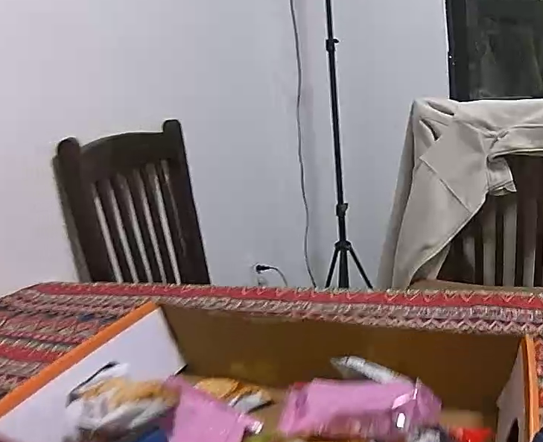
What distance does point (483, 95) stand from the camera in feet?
6.567

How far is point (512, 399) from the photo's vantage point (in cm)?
33.7

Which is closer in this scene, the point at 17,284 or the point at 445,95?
the point at 17,284

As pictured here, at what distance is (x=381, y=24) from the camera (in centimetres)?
178.0

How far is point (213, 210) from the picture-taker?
1.466 meters

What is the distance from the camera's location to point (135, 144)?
3.719 ft

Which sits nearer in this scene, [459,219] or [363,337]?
[363,337]

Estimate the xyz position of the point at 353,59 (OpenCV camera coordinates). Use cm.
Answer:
(26.2, -55.0, 180.5)

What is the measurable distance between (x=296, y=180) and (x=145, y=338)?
1.493 m

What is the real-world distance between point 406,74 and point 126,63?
103.3 cm

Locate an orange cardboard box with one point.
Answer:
[524,434]

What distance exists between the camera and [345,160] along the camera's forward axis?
1872 mm

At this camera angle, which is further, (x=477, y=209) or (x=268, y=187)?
(x=268, y=187)

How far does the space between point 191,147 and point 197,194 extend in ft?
0.398

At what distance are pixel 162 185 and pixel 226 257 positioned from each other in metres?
0.364

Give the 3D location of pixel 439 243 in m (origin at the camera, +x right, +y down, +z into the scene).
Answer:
(0.384, 0.048, 1.234)

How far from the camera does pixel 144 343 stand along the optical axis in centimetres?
46.6

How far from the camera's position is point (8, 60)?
83.3cm
